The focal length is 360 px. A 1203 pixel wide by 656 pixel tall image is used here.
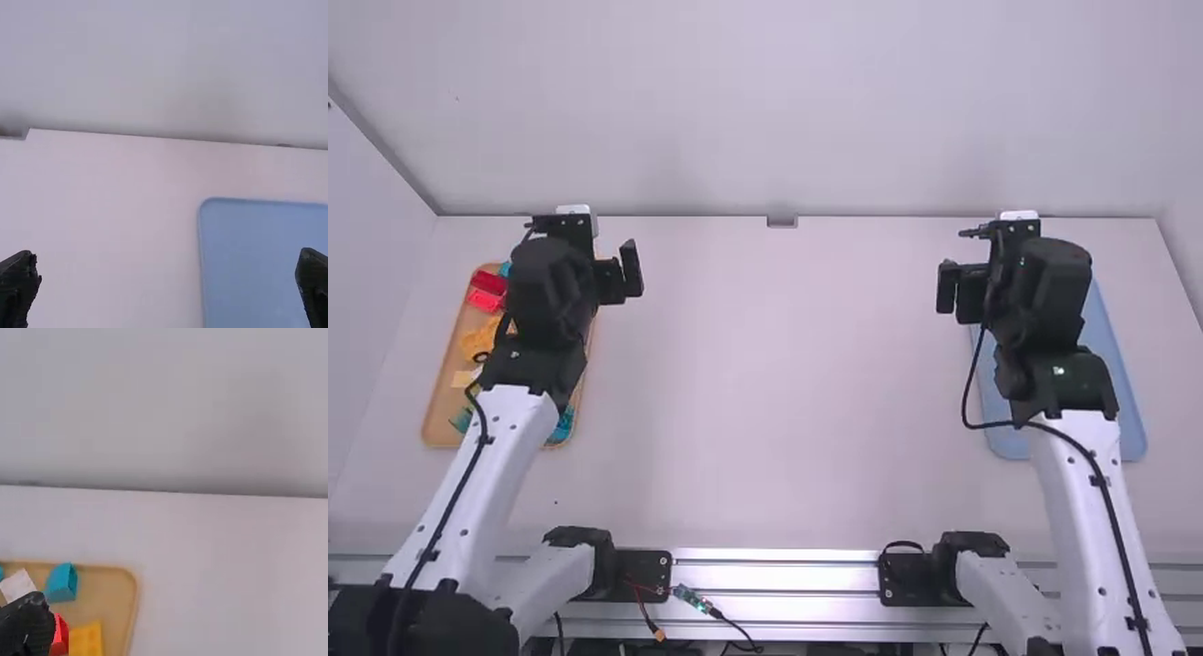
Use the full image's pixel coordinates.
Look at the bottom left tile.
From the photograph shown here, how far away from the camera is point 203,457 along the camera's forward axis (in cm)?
50.3

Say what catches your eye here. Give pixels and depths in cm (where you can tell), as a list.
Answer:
- blue block (61, 582): 42.0 cm
- red block (59, 639)
- white block (16, 586): 44.4 cm

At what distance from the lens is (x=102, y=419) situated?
0.488 m

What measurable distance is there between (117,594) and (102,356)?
274mm

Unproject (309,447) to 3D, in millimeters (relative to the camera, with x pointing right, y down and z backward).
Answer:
(193, -59, -453)

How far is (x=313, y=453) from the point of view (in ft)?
1.507

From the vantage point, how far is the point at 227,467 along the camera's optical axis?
1.661 ft

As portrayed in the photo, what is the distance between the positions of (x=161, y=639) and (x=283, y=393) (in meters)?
0.308

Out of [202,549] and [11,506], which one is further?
[11,506]

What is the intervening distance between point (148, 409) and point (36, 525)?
0.221 meters

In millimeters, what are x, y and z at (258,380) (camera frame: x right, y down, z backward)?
(108, -129, -399)

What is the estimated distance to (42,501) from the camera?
54.7 cm

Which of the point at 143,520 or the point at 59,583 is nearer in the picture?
the point at 59,583

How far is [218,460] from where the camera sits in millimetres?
501

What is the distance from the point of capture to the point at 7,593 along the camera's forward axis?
439 millimetres

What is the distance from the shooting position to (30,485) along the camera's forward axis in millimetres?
610

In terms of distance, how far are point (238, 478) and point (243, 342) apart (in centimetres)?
20.7

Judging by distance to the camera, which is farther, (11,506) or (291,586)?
(11,506)
